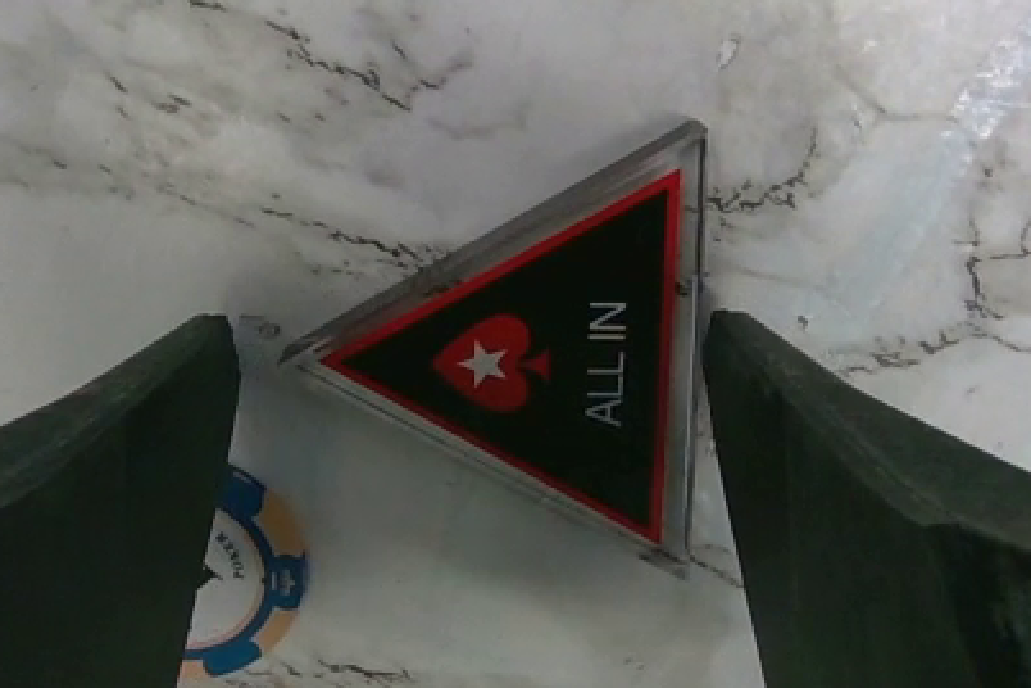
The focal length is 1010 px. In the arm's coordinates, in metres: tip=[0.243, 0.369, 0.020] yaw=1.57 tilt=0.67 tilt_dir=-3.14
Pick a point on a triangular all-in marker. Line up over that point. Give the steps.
Triangular all-in marker: pixel (537, 352)
Spot straight below the gripper: (470, 338)
Error right in the image: about 0.010 m
Error up in the image: about -0.002 m
Image right, in the arm's axes = (cos(yaw), sin(yaw)) = (cos(1.57), sin(1.57)) = (0.001, 1.000)
Image up, in the arm's axes = (-sin(yaw), cos(yaw)) = (-1.000, 0.001)
Move = error right * image right + error up * image up = 0.010 * (0.001, 1.000) + (-0.002) * (-1.000, 0.001) = (0.002, 0.010) m
Target = tip + move = (0.243, 0.369) + (0.002, 0.010) = (0.245, 0.379) m
Length of the move = sqrt(0.002^2 + 0.010^2) = 0.010 m
Lined up already (within 0.02 m)? 0.010 < 0.02, so yes
